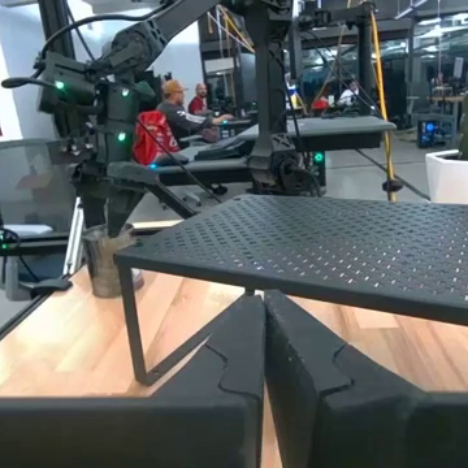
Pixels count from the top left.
The side-to-side move that centers the gripper on the black perforated tray @ 456,264 is 0.139 m right.
To be level with the black perforated tray @ 456,264, the gripper must still advance 0.152 m.
